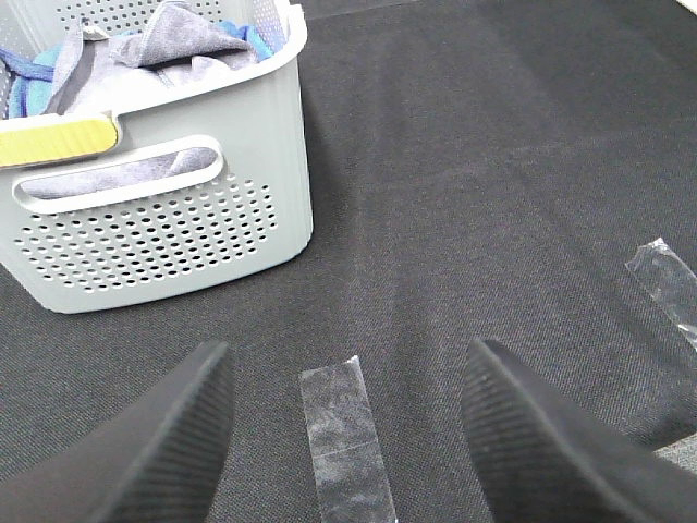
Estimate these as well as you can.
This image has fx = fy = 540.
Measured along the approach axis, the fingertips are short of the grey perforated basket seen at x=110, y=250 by 24.2 cm.
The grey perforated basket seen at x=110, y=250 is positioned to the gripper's left.
